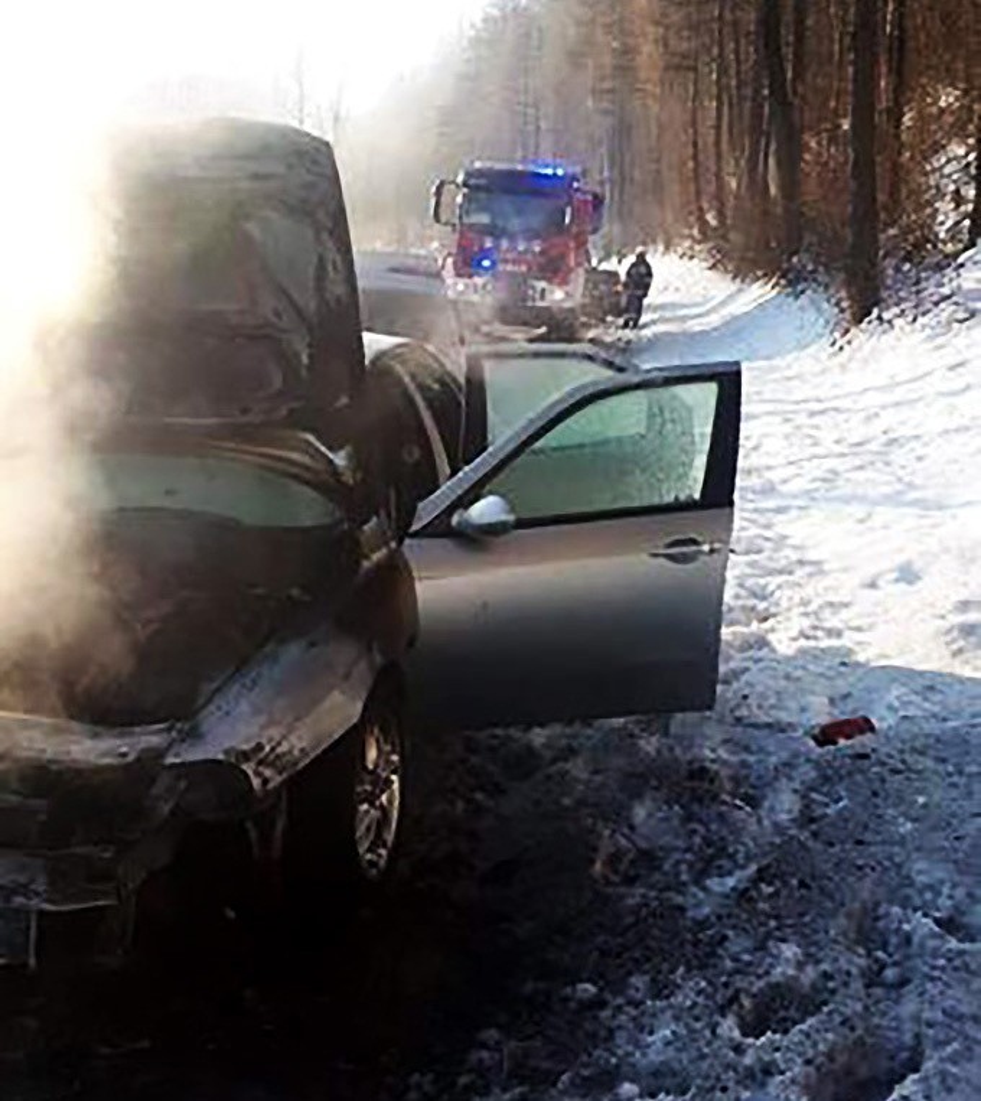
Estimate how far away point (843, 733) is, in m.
6.199
